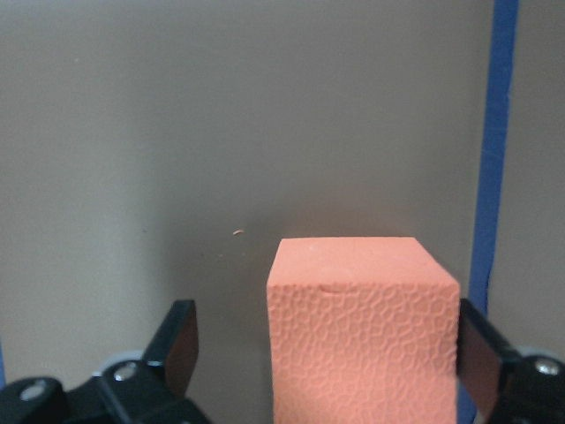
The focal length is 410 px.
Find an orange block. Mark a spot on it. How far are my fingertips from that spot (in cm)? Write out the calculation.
Where the fingertips would meet: pixel (319, 310), depth ≈ 15.9 cm
Orange block: pixel (364, 308), depth ≈ 13.0 cm
Forward = object depth - fingertip depth = 13.0 - 15.9 = -2.9 cm
Right of the fingertips ≈ 1.2 cm
Down from the fingertips ≈ -0.8 cm
Distance = sqrt(forward^2 + right^2 + down^2) = sqrt((-2.9)^2 + 1.2^2 + (-0.8)^2) = 3.2 cm
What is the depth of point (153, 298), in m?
0.204
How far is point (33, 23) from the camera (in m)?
0.183
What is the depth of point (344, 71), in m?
0.177
